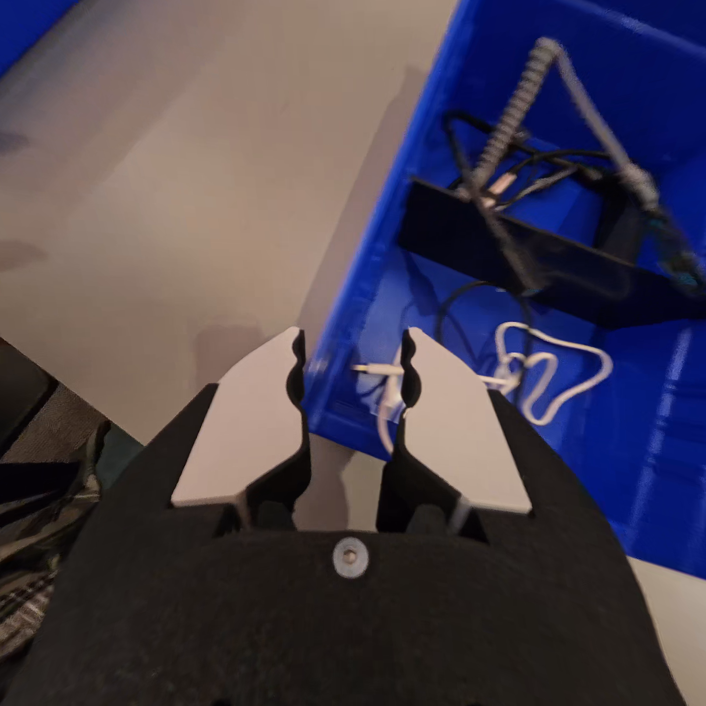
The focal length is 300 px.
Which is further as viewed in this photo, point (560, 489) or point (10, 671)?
point (10, 671)

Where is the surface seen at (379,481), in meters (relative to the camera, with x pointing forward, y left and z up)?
(0.218, -0.020, -0.094)

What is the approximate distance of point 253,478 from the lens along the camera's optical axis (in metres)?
0.07

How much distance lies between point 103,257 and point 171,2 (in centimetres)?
22.3

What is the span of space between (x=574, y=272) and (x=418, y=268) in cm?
10.2

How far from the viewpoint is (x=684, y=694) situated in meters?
0.21

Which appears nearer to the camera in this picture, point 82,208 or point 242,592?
point 242,592

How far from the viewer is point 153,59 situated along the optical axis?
9.48 inches

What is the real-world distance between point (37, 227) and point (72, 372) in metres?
0.12

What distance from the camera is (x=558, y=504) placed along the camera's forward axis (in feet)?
0.20

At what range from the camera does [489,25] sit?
19.9 centimetres

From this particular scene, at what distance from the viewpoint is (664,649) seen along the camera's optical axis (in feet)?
0.70

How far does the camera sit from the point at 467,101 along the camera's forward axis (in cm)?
24.0

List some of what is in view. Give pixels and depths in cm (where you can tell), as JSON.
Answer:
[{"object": "grey coiled cable", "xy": [508, 114]}, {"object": "black block", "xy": [623, 233], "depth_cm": 22.9}, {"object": "black divider", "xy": [538, 257], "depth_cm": 18.4}, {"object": "white cable", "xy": [382, 370]}]

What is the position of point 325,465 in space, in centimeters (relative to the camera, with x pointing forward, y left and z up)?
(21.8, 2.0, -8.3)

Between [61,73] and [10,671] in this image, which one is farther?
[61,73]

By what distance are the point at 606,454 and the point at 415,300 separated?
0.17 metres

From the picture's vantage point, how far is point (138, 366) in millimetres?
218
